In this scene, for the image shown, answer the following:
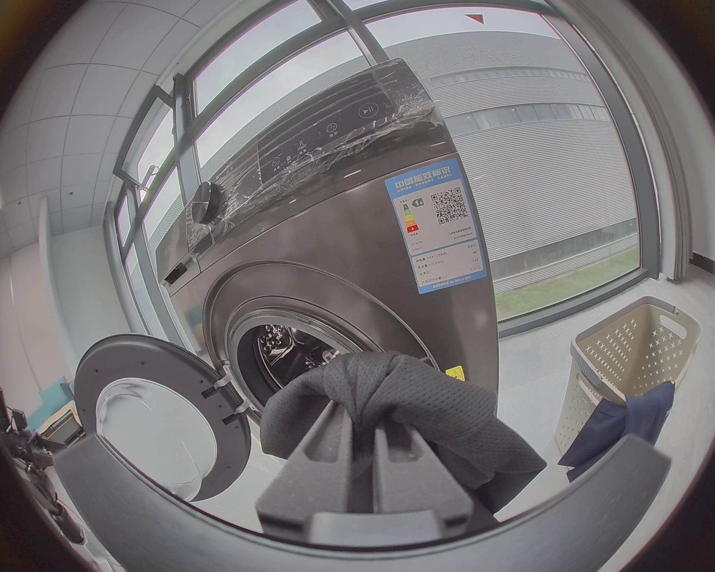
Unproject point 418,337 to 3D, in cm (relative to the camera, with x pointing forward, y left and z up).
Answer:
(19.6, -6.5, -5.5)

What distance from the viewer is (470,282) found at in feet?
0.531

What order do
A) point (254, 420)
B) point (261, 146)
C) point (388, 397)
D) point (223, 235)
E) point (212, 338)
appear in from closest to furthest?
point (388, 397), point (261, 146), point (223, 235), point (212, 338), point (254, 420)

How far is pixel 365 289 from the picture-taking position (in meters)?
0.195

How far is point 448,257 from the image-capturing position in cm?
16.1

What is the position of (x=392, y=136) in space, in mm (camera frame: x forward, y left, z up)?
(137, -29, 126)

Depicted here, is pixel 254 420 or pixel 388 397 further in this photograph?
pixel 254 420

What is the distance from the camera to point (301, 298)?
0.232m

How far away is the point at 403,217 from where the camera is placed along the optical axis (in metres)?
0.161

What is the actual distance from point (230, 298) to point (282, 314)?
0.109 meters

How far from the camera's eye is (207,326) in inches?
12.27

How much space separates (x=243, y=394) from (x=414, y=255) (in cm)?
44.5

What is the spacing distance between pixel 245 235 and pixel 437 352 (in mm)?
261

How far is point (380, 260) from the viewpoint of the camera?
17.9 cm

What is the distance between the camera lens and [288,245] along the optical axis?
0.665ft

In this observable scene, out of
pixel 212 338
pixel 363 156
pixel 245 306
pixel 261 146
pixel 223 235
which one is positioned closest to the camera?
pixel 363 156

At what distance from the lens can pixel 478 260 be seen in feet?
0.505

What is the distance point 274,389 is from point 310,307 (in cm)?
29.7

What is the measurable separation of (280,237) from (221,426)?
0.419 m

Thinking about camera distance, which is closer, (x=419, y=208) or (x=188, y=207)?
(x=419, y=208)

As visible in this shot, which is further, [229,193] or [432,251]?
[229,193]

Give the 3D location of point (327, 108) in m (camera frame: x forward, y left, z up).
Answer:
(0.143, 0.029, 0.169)

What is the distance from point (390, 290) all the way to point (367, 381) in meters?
0.120
